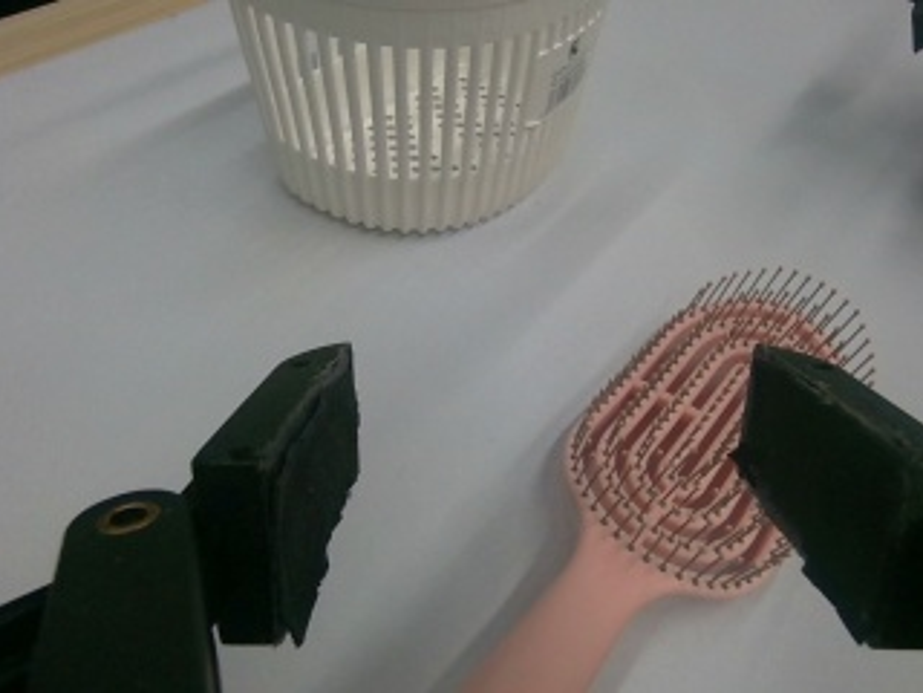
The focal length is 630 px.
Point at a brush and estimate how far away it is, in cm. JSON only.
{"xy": [682, 538], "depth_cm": 17.7}
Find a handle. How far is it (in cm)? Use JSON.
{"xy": [549, 656], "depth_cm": 14.7}
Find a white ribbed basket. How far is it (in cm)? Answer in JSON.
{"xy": [416, 90], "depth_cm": 20.9}
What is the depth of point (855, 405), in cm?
8.0
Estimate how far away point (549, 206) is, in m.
0.281
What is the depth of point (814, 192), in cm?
31.0
